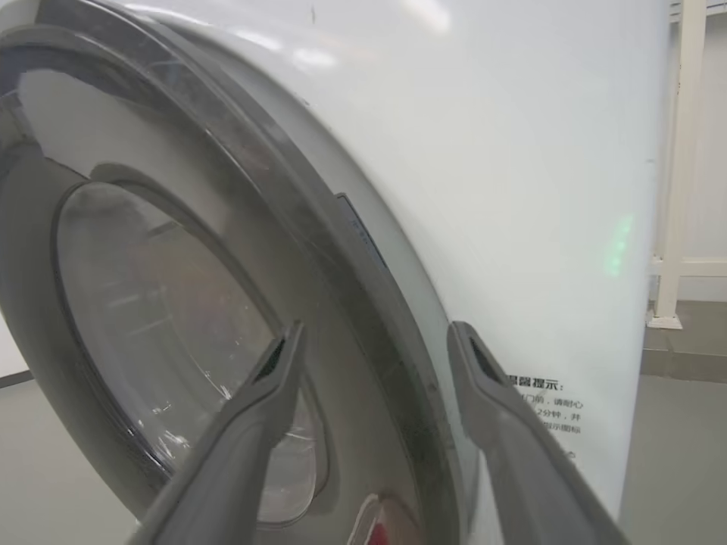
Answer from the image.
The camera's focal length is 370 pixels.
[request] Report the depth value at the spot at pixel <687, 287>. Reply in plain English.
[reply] Looks like 101.8 cm.
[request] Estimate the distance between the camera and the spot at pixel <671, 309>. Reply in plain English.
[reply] Roughly 94.7 cm.
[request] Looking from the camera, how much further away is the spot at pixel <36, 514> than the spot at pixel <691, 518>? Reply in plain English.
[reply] The spot at pixel <36, 514> is farther by 22.2 cm.
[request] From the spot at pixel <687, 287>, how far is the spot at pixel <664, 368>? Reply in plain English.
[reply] Somewhere around 30.5 cm.
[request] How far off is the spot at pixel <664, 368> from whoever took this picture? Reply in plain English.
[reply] It's roughly 86.3 cm from the lens.
